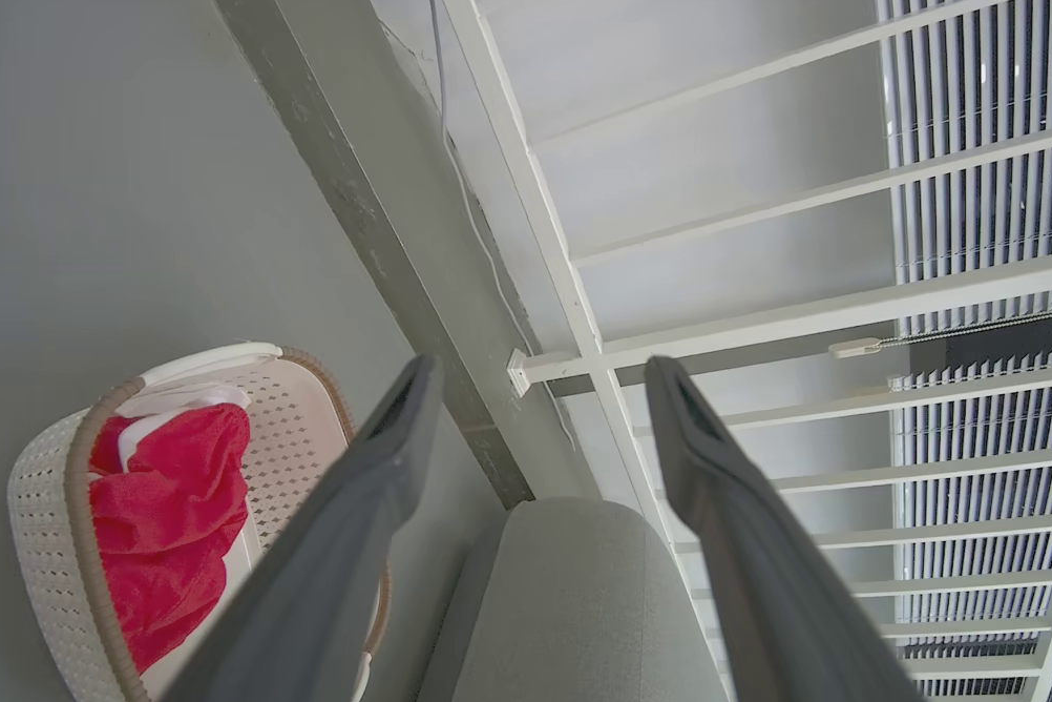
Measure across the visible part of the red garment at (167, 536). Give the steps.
True size ≈ 15.7 cm
Endpoints: (164, 654), (170, 420)
Size in pixels = √((170 - 164)² + (654 - 420)²) = 234 px
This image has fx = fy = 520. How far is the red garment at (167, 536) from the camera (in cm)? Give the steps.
Distance from the camera = focal length · true size / size in pixels = 520 · 15.7 / 234 = 34.9 cm
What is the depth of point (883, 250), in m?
0.960
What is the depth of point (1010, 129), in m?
0.633
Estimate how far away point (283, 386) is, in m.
0.452
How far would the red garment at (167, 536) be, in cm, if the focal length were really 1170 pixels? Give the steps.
Distance from the camera = focal length · true size / size in pixels = 1170 · 15.7 / 234 = 78.5 cm
